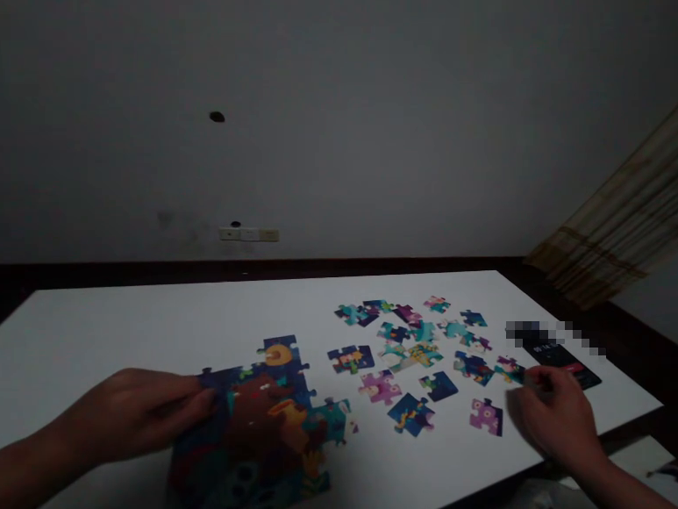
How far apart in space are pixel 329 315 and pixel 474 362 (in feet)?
0.863

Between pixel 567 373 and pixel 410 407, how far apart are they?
226mm

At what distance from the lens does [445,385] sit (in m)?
0.355

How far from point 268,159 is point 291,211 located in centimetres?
32.7

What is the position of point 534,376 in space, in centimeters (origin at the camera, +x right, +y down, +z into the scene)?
(28.5, 23.7, 34.0)

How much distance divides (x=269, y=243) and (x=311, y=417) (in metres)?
1.232

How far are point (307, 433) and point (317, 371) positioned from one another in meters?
0.092

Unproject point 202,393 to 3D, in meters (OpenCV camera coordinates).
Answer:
(-0.131, 0.180, 0.280)

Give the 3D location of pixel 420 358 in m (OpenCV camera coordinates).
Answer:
(0.127, 0.215, 0.396)

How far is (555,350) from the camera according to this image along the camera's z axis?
1.383 ft

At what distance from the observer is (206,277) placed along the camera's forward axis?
4.570ft

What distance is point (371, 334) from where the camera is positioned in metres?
0.438

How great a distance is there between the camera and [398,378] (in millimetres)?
363

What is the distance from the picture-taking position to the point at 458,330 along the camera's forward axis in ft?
1.495

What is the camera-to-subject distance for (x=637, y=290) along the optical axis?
1.331 metres

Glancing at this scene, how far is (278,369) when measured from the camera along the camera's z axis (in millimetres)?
372

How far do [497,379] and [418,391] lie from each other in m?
0.137

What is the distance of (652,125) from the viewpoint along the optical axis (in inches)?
49.53
